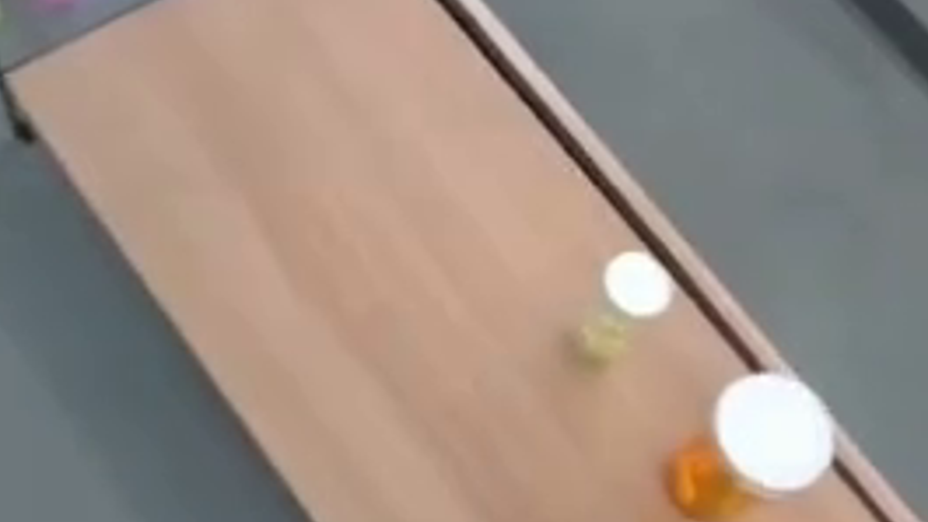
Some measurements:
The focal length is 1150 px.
### If the photo were mistakenly rotated 180 degrees and then flipped left-to-right, which side of centre would the white cap at pixel (775, 425) be on, right or left?
A) left
B) right
B

### To centre the white cap at pixel (775, 425) by trimming the frame, which side should I trim, left or right?
A) left
B) right
A

